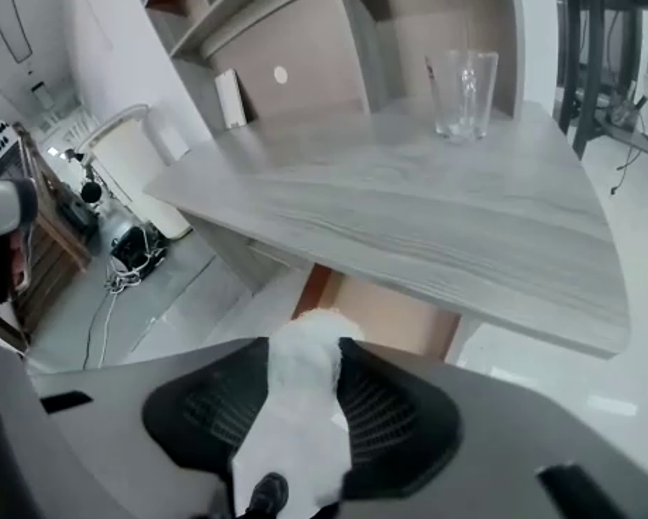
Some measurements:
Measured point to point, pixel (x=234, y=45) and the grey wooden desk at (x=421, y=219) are 76.2 cm apart.
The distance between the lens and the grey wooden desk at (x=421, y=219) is 16.2 cm.
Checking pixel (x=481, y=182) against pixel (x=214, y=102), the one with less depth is pixel (x=481, y=182).
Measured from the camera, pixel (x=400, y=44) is 29.0 cm away.
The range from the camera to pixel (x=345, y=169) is 23.8 cm.
